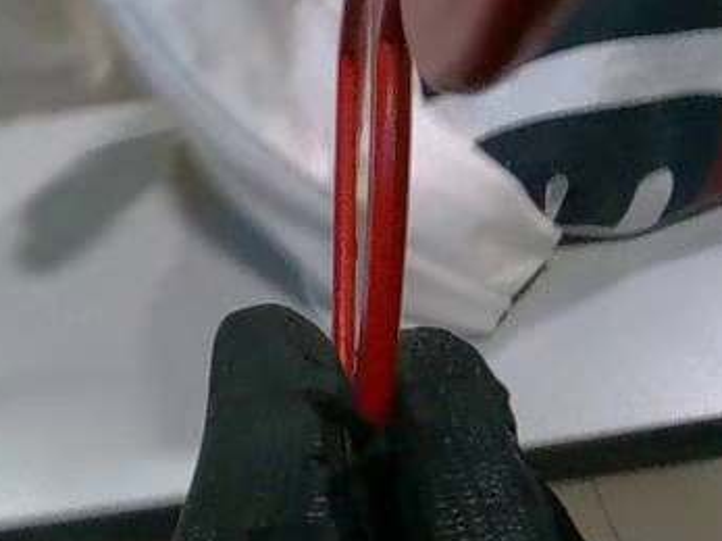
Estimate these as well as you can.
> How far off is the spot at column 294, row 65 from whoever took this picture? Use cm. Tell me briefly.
It's 22.3 cm away.
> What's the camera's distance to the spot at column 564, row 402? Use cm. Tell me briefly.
I'd say 21.3 cm.
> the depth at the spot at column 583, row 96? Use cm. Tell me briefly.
Looks like 23.0 cm.
